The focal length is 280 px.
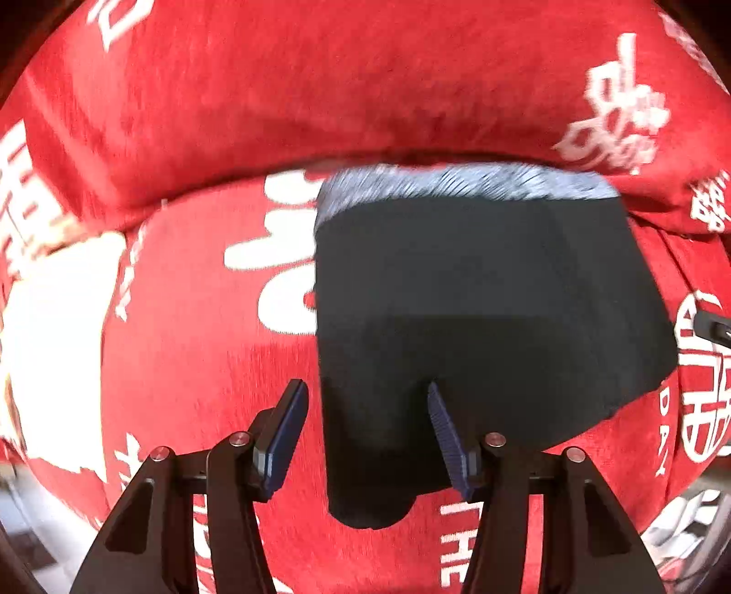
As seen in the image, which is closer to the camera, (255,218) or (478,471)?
(478,471)

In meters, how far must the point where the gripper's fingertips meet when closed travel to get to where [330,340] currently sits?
0.036

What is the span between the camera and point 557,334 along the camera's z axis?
0.486 feet

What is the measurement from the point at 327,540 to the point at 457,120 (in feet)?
1.173

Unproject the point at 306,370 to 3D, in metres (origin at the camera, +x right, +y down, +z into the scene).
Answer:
(-0.044, 0.043, 0.198)

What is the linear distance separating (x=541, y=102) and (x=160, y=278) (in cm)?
40.2

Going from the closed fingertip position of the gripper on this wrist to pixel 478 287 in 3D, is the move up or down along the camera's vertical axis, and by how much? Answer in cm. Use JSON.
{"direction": "up", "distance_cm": 4.9}

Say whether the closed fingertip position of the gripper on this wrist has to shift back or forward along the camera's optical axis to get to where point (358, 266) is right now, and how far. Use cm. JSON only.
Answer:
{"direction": "forward", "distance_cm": 3.8}

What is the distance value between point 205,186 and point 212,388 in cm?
22.2

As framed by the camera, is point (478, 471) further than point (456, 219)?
No

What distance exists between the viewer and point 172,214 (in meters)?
0.258

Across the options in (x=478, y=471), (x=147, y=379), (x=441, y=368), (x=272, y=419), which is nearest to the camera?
(x=478, y=471)

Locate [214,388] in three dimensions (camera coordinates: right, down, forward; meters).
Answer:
(-0.122, 0.062, 0.198)

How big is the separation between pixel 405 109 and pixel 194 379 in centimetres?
28.4

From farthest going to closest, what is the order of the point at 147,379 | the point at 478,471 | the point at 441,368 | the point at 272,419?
the point at 147,379
the point at 441,368
the point at 272,419
the point at 478,471

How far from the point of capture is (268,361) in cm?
20.3

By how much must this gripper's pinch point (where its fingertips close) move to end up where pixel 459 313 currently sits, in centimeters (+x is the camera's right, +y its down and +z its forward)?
(5.2, -3.3, 2.3)

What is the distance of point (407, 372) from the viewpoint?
144 mm

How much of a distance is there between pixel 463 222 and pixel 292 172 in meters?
0.184

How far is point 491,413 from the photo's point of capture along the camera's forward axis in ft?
0.437

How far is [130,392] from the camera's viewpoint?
201 mm

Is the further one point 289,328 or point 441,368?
point 289,328

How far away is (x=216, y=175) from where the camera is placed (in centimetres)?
24.7

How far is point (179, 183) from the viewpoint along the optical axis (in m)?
0.243

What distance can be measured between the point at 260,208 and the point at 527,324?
0.246m

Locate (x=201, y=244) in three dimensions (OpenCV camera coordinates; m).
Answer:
(-0.165, -0.067, 0.241)

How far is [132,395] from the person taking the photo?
0.655ft
